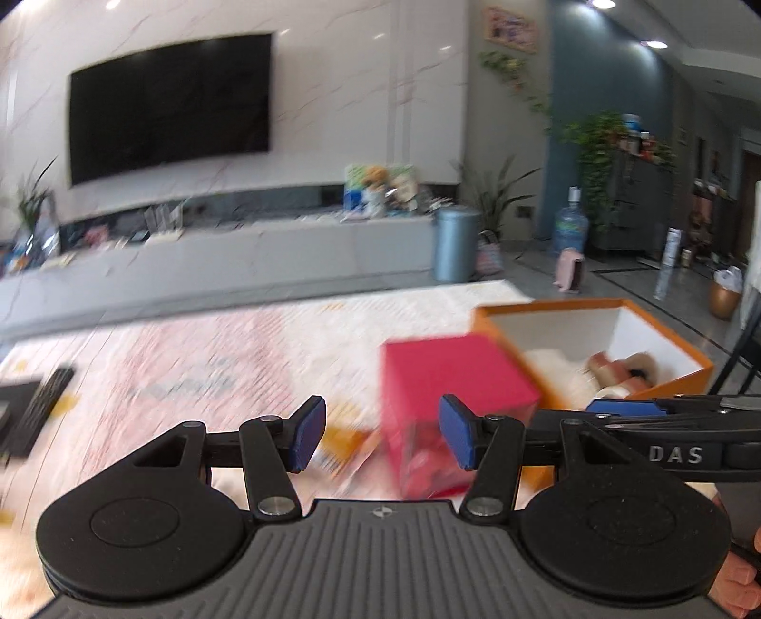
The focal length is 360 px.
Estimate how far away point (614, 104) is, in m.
2.096
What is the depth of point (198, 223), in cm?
167.8
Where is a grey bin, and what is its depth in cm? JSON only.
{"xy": [458, 224], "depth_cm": 169.7}
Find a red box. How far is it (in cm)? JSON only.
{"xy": [469, 368], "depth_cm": 29.6}
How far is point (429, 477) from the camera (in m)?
0.277
